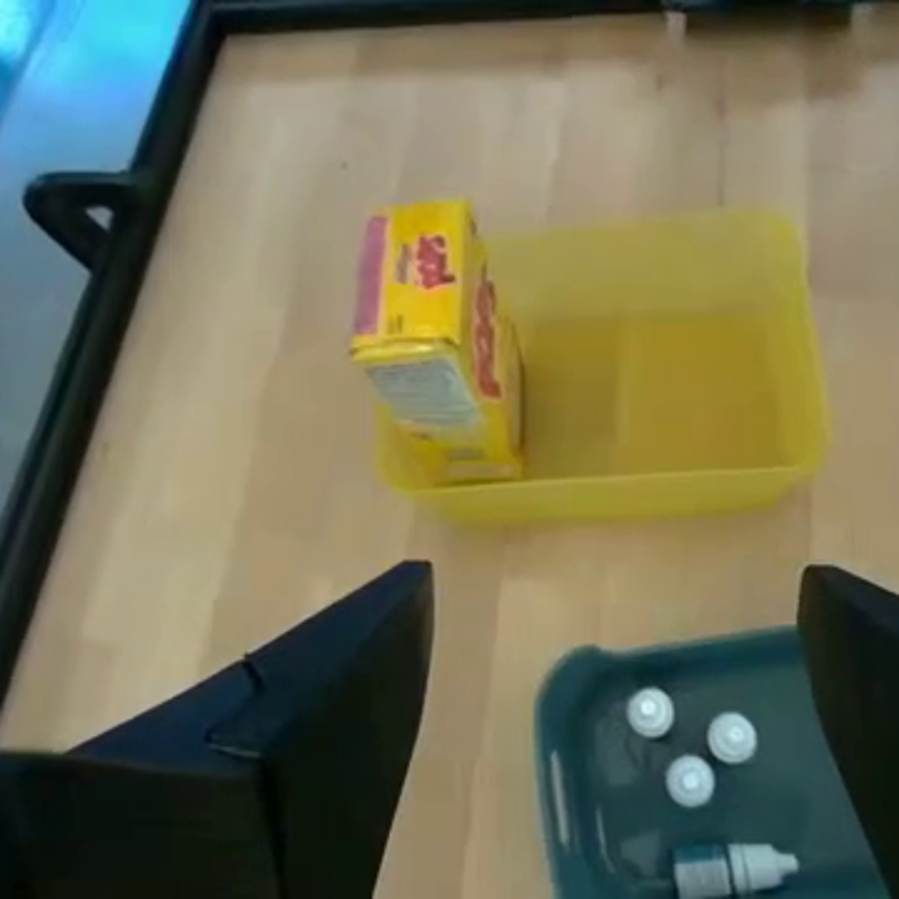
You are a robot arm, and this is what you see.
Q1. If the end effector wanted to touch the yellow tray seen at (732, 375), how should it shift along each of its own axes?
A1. Right 8.5 centimetres; down 4.3 centimetres; forward 29.4 centimetres

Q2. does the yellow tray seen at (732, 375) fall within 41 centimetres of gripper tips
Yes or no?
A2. Yes

